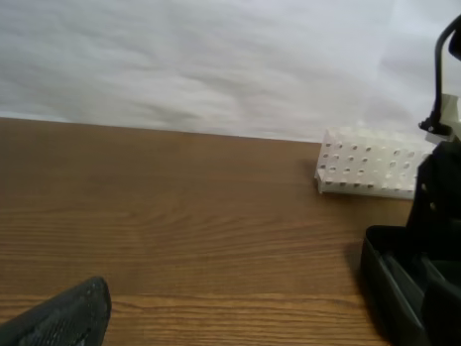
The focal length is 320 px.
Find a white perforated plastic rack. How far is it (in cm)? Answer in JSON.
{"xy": [371, 159], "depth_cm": 47.6}
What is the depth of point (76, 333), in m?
0.08
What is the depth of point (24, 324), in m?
0.07
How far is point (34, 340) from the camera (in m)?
0.07
